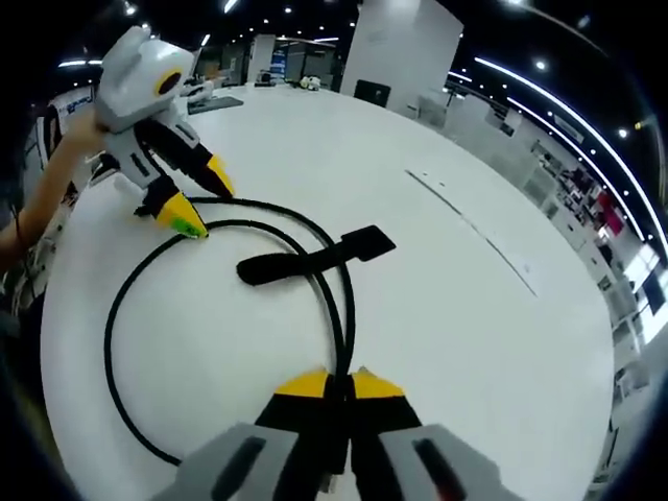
camera range gap the surface at (249, 125) over the surface at (376, 301) - 21.5 cm.
camera depth of the surface at (219, 358) - 11.1 cm.
farthest of the surface at (462, 229) and the surface at (174, 373) - The surface at (462, 229).
the surface at (419, 157) observed depth - 42.3 cm.
viewer distance to the surface at (302, 313) - 14.4 cm.
